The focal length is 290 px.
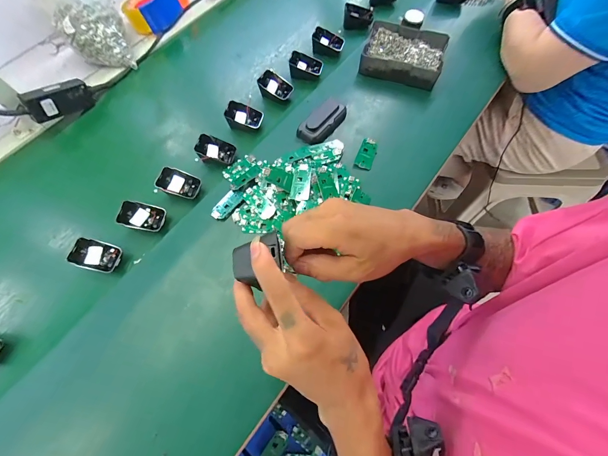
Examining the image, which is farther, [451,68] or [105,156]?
[105,156]

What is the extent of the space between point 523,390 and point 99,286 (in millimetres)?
550

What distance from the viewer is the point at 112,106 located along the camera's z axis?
2.154ft

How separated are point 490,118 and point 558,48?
196mm

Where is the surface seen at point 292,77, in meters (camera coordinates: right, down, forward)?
(-0.026, -0.322, 0.611)

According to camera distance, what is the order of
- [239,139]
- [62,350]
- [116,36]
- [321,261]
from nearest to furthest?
[321,261] < [62,350] < [239,139] < [116,36]

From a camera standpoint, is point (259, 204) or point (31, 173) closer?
point (259, 204)

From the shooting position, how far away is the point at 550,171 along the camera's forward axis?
76.0 cm

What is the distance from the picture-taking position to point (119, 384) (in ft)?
1.319

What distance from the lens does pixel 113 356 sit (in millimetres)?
419

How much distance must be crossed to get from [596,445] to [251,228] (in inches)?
16.49

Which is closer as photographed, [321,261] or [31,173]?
[321,261]

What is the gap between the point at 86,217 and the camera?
65.8 cm

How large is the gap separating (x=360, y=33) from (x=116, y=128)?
616 mm

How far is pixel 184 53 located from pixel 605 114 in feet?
3.236

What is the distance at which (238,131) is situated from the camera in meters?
0.569

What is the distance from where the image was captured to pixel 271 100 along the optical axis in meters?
0.596

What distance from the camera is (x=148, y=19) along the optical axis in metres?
0.672

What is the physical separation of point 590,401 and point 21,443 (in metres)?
0.591

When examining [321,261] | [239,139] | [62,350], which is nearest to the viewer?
[321,261]

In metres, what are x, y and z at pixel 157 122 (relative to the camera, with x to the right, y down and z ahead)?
(-0.360, -0.262, 0.703)

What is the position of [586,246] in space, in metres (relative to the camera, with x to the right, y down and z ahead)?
(0.268, 0.018, 0.279)

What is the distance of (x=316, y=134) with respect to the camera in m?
0.532
